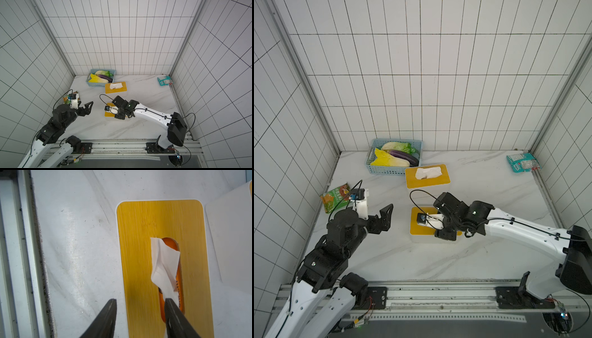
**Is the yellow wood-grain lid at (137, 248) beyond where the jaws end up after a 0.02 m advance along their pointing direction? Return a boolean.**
true

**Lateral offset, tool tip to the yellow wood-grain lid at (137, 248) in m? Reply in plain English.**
The sideways correction needed to align the end effector with the yellow wood-grain lid at (137, 248) is 0.005 m left.

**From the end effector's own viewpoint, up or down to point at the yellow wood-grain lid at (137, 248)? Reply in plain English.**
To be aimed dead at the yellow wood-grain lid at (137, 248), I should move in my camera view up.

